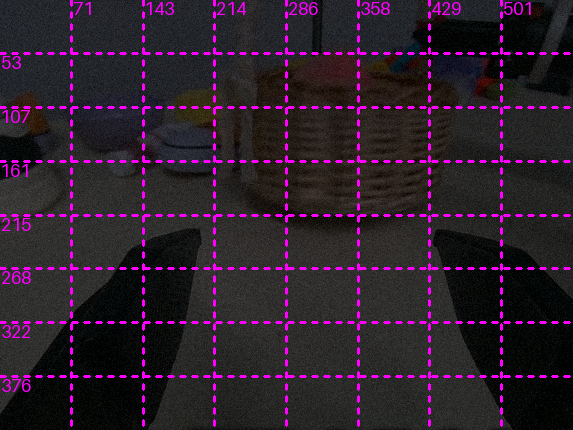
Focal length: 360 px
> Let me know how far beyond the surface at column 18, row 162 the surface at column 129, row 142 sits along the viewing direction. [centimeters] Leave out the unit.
9.1
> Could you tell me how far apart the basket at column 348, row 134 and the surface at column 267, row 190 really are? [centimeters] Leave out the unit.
7.6
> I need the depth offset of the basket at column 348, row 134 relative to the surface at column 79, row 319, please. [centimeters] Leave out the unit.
17.3
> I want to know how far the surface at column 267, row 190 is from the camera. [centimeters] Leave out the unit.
27.2
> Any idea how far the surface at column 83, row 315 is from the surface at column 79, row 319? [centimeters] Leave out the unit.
0.1
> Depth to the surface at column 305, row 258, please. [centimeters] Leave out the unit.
27.5
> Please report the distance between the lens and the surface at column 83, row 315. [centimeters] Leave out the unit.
6.2
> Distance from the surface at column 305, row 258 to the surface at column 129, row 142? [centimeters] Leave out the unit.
27.3
